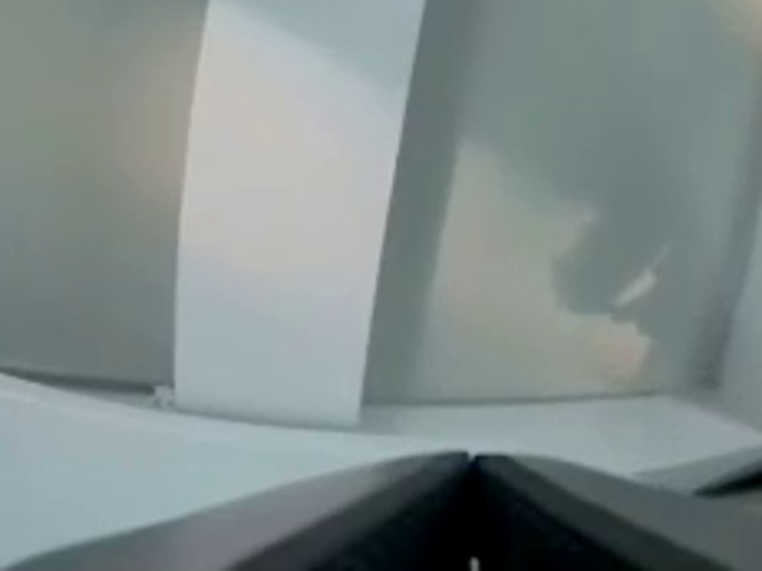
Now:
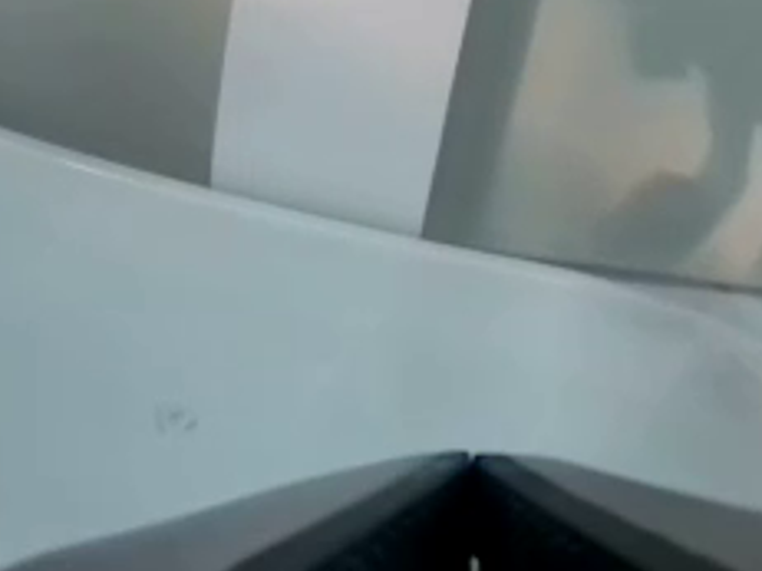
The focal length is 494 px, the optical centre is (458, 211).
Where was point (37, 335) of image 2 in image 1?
[55, 528]
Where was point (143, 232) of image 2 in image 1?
[133, 448]
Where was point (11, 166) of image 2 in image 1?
[12, 402]
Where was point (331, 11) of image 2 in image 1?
[265, 255]
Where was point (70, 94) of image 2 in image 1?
[40, 291]
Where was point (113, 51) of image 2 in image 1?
[74, 254]
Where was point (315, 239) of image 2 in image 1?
[273, 440]
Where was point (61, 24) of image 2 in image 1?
[22, 232]
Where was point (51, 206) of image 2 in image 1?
[52, 432]
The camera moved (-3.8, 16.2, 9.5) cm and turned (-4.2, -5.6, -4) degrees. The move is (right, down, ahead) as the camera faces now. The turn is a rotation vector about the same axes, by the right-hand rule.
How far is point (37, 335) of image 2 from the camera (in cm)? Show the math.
In image 1: (55, 528)
Lens distortion: too large to triangulate
Estimated depth ≈ 34.1 cm
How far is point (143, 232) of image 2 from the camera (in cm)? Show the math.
In image 1: (133, 448)
Lens distortion: too large to triangulate
Estimated depth ≈ 36.0 cm
